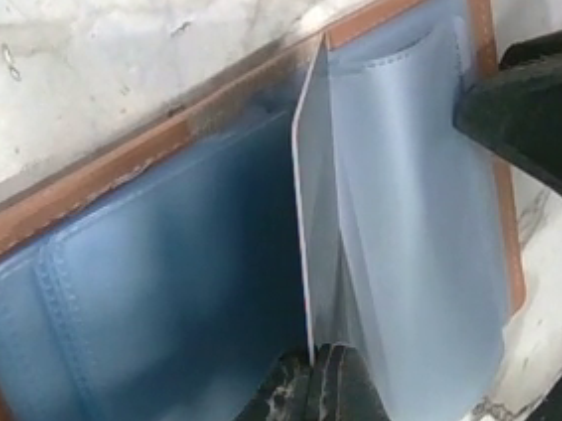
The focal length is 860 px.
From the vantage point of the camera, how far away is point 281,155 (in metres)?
0.16

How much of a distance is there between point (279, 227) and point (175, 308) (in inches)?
1.06

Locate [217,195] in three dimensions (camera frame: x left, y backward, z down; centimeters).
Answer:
(1.1, -15.2, -0.2)

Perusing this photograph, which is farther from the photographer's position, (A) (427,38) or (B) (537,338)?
(B) (537,338)

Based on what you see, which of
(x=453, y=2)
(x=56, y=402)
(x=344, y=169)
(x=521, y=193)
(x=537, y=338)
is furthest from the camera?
(x=537, y=338)

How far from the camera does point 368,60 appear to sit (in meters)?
0.18

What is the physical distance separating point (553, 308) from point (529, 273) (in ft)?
0.09

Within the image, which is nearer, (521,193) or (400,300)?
(400,300)

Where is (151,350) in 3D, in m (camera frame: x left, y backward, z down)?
(0.021, -0.145, 0.024)

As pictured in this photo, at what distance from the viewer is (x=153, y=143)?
14.8 centimetres

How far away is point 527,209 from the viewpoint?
0.850 feet

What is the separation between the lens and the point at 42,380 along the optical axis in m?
0.13

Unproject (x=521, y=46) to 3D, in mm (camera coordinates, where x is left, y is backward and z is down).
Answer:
(-62, -220, -42)

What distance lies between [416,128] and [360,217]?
0.075 ft

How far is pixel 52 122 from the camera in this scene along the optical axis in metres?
0.14

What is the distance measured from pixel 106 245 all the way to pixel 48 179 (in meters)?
0.01

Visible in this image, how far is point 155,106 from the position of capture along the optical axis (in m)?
0.15

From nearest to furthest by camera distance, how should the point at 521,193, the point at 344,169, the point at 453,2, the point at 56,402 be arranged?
the point at 56,402 < the point at 344,169 < the point at 453,2 < the point at 521,193

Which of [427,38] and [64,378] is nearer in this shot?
[64,378]

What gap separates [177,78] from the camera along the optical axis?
154 millimetres

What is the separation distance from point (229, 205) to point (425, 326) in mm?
67

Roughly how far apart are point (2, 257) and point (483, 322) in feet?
0.42

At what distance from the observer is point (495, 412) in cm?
27.0
